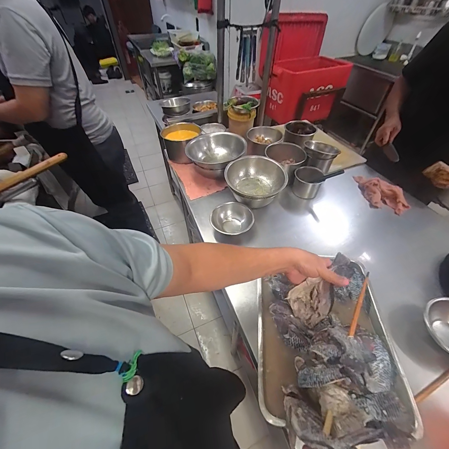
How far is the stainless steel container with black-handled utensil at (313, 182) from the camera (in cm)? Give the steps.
Edges: (296, 169), (344, 173)
Real size ~ 19.5 cm
Size in pixels = sqrt((344 - 296)**2 + (173 - 169)**2) = 48 px
Focal length ~ 220 px
Depth = focal length * real size / size in pixels = 220 * 19.5 / 48 = 89.4 cm
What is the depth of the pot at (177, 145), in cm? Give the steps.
Edges: (181, 122), (181, 163)
Real size ~ 20.4 cm
Size in pixels = 163 - 122 = 41 px
Depth = focal length * real size / size in pixels = 220 * 20.4 / 41 = 109.5 cm
